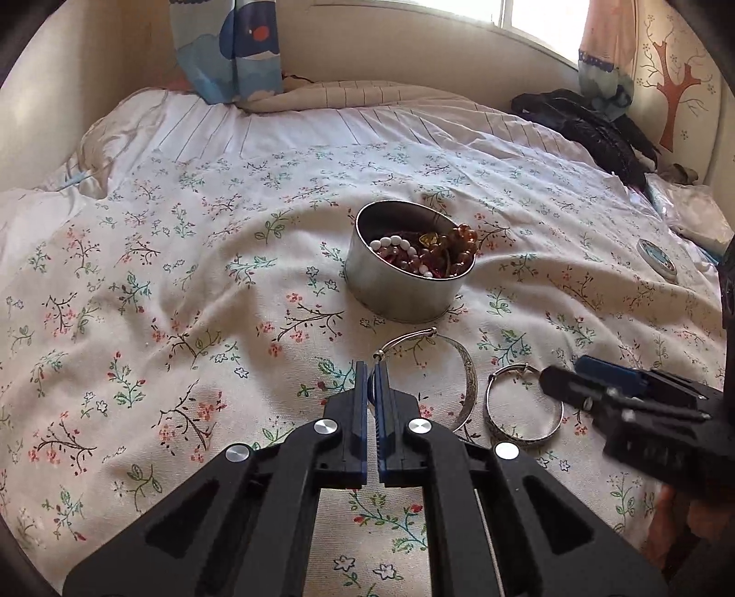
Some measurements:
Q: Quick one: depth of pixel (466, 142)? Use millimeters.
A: 569
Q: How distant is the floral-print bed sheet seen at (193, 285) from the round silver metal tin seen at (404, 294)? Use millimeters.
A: 178
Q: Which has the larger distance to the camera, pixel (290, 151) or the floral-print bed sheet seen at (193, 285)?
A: pixel (290, 151)
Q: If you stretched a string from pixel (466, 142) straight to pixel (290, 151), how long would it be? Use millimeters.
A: 407
